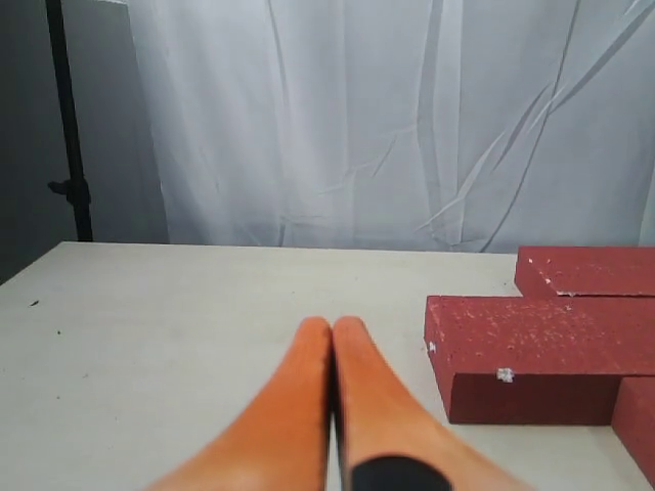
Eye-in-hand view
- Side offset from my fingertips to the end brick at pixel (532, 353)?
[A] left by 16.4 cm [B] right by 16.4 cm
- [B]
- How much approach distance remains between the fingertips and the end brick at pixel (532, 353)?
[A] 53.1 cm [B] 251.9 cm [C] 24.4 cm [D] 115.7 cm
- [C]
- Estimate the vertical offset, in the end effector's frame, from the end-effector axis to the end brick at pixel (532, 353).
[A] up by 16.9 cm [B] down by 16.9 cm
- [B]
